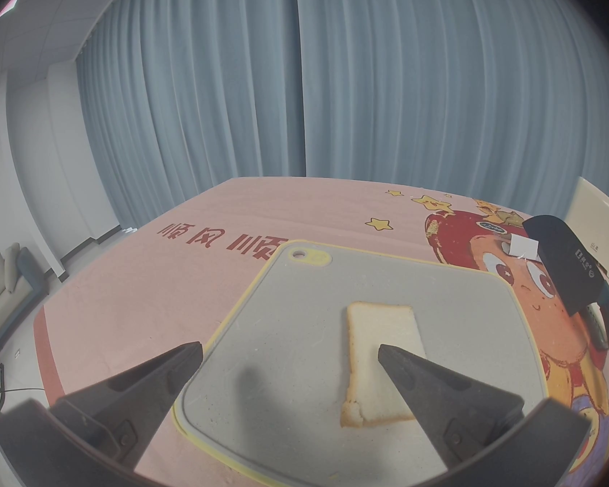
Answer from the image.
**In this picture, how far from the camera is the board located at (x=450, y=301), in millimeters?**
131

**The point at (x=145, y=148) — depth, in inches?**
46.6

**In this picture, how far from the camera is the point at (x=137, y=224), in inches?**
74.5

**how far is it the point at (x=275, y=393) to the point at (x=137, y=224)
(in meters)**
2.820

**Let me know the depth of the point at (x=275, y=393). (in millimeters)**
86

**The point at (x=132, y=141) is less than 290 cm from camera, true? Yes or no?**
yes

